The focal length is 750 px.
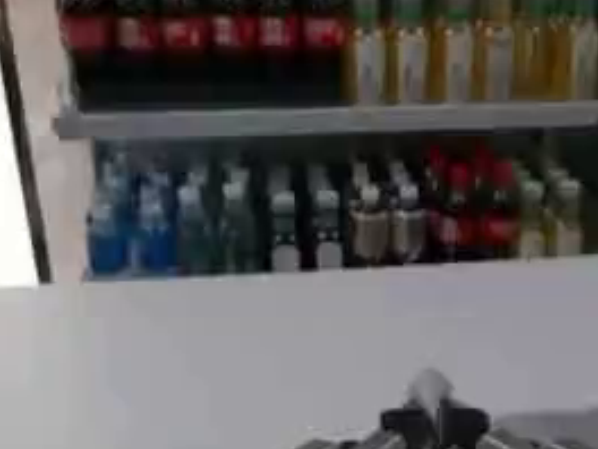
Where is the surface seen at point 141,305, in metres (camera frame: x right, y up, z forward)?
(-0.092, -0.048, 0.459)

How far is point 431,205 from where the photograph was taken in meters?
1.282

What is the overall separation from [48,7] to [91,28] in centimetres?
12.0

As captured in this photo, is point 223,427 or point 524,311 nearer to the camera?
point 223,427

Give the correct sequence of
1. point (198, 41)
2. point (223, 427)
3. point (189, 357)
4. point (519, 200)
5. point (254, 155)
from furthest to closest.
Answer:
point (254, 155) → point (519, 200) → point (198, 41) → point (189, 357) → point (223, 427)

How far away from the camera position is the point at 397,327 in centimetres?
41.8

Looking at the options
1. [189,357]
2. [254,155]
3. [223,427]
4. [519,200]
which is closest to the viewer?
[223,427]

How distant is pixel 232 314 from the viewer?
445mm

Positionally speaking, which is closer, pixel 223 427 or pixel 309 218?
pixel 223 427

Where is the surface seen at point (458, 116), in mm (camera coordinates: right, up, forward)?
(259, 174, 1190)

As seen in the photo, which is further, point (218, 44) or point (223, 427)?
point (218, 44)

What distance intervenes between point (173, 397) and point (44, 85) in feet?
3.243

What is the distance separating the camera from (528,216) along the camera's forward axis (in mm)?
1272

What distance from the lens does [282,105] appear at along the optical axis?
1181mm

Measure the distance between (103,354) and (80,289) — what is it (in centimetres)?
8.4

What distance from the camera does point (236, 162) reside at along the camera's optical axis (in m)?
1.393

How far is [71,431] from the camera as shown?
349mm

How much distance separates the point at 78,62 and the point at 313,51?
357 millimetres

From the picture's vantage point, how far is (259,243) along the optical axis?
1283 mm

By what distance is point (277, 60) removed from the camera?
118.4 centimetres

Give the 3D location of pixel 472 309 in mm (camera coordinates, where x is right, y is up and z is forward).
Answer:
(103, -50, 433)

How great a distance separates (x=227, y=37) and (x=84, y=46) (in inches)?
8.34

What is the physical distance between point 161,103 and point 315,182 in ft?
0.972
